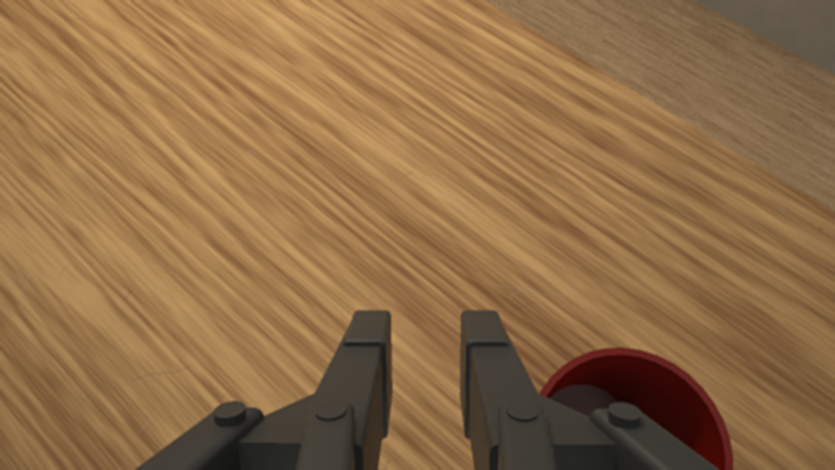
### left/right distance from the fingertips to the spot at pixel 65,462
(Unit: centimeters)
left 22.5

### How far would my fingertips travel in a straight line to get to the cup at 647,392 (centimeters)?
17.7

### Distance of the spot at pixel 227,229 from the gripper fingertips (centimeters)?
27.1

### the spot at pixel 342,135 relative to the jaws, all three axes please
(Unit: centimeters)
left 6.0, up 4.3, forward 26.0

